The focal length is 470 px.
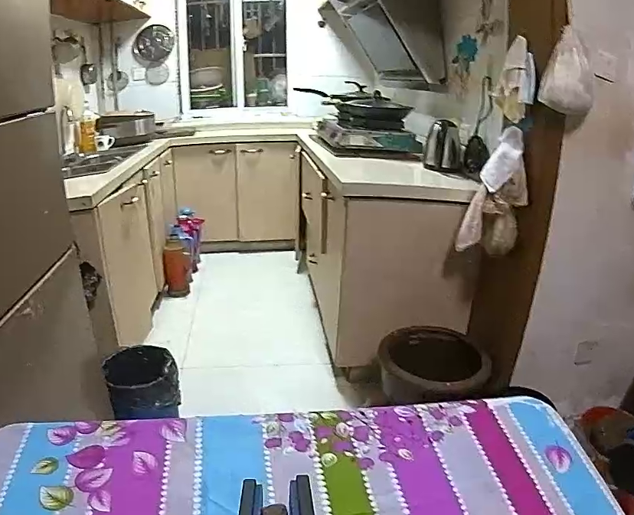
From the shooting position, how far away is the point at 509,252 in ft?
4.72

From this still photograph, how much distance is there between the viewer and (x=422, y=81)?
2.02 metres

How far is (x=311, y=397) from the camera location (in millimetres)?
1705

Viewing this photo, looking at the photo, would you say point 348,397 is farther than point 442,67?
No

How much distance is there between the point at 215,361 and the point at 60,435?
4.751ft

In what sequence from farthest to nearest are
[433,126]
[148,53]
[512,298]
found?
[148,53]
[433,126]
[512,298]

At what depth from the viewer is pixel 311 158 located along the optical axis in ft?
7.14

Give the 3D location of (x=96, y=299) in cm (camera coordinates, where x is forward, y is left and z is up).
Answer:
(150.4, 75.9, -12.1)

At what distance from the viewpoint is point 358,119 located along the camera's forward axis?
6.648ft

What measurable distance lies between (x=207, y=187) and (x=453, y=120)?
157.0 cm

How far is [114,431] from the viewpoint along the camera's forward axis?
49.4cm

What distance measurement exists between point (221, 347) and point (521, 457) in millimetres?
1683

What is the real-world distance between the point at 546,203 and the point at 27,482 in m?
1.38

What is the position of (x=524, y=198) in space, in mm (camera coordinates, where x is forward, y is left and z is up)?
(1302, -608, 199)

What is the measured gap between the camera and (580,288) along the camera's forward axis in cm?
138.9

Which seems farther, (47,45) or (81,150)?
(81,150)

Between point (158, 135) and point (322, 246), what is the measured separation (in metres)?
1.47

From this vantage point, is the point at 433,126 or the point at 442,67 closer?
the point at 433,126

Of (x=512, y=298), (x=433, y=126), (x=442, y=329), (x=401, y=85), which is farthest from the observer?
(x=401, y=85)

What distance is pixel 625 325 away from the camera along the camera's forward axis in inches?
58.71

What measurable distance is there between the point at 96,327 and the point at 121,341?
0.423ft

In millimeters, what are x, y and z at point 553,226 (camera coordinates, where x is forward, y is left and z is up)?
(1283, -698, 123)

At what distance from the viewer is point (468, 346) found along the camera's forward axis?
154.9 centimetres
